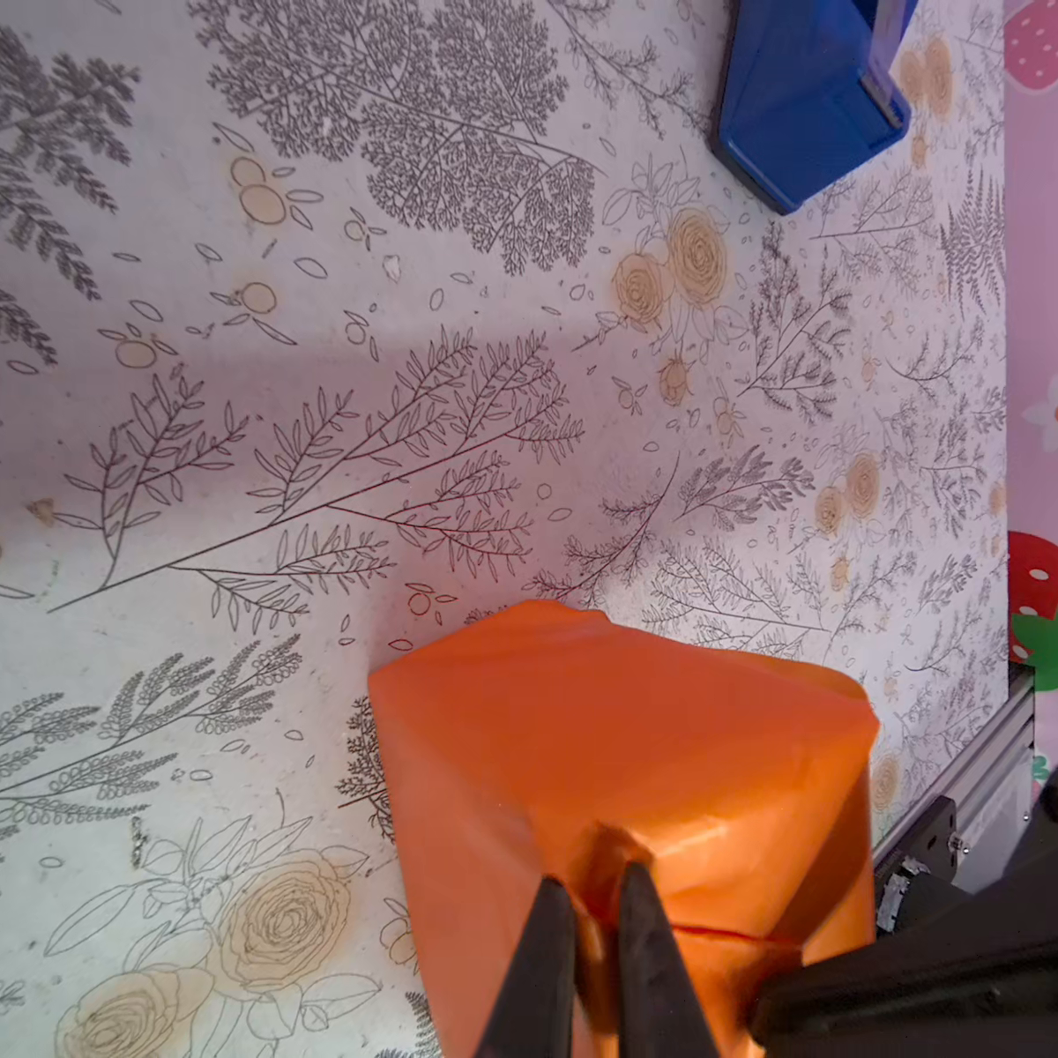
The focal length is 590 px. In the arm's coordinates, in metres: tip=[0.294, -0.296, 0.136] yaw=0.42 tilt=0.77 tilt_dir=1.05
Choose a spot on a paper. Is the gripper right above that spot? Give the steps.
Paper: pixel (621, 734)
Where the gripper would land: (500, 805)
Offset right in the image: about 0.022 m
Offset up in the image: about 0.012 m
Image right, in the arm's axes = (cos(yaw), sin(yaw)) = (cos(0.42), sin(0.42)) = (0.913, 0.408)
Image up, in the arm's axes = (-sin(yaw), cos(yaw)) = (-0.408, 0.913)
Move = offset right * image right + offset up * image up = 0.022 * (0.913, 0.408) + 0.012 * (-0.408, 0.913) = (0.015, 0.020) m
Goal = tip + move = (0.294, -0.296) + (0.015, 0.020) = (0.309, -0.276) m
Length of the move = sqrt(0.015^2 + 0.020^2) = 0.025 m
Lined up (within 0.02 m)? 0.025 >= 0.02, so no
